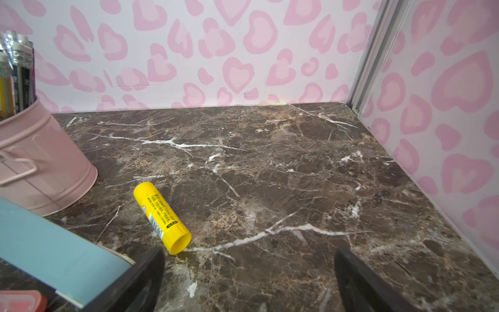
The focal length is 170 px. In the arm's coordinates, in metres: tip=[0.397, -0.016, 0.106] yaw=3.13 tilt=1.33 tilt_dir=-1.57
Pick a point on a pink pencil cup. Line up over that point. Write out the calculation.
Pink pencil cup: at (47, 172)
Spot straight below the gripper: (252, 304)
Offset right in the image: about -0.238 m
Offset up in the image: about 0.101 m
Image right, in the arm's axes = (cos(yaw), sin(yaw)) = (cos(3.13), sin(3.13)) = (-1.000, 0.012)
Image up, in the arm's axes = (-sin(yaw), cos(yaw)) = (-0.012, -1.000)
Move = offset right * image right + offset up * image up = -0.238 * (-1.000, 0.012) + 0.101 * (-0.012, -1.000) = (0.237, -0.104) m
Target = tip + move = (0.397, -0.016) + (0.237, -0.104) = (0.634, -0.120) m
Length of the move = sqrt(0.237^2 + (-0.104)^2) = 0.259 m
Lined up already (within 0.02 m)? 0.259 >= 0.02, so no
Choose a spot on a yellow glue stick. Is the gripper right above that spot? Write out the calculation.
Yellow glue stick: at (175, 236)
Spot straight below the gripper: (252, 304)
Offset right in the image: about -0.078 m
Offset up in the image: about 0.045 m
Image right, in the arm's axes = (cos(yaw), sin(yaw)) = (cos(3.13), sin(3.13)) = (-1.000, 0.012)
Image up, in the arm's axes = (-sin(yaw), cos(yaw)) = (-0.012, -1.000)
Move = offset right * image right + offset up * image up = -0.078 * (-1.000, 0.012) + 0.045 * (-0.012, -1.000) = (0.077, -0.046) m
Target = tip + move = (0.397, -0.016) + (0.077, -0.046) = (0.474, -0.062) m
Length of the move = sqrt(0.077^2 + (-0.046)^2) = 0.090 m
Lined up (within 0.02 m)? 0.090 >= 0.02, so no
